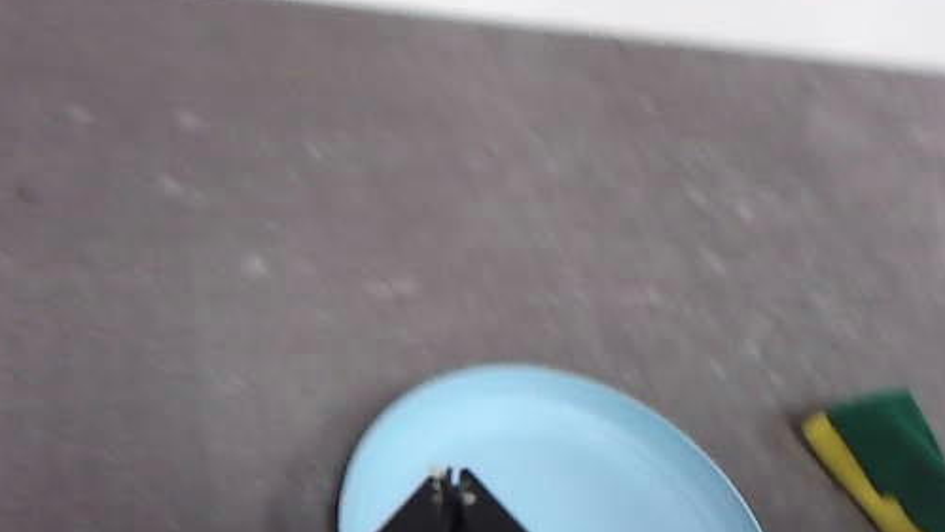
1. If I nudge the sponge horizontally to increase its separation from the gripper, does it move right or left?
right
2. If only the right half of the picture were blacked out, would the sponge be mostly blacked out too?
yes
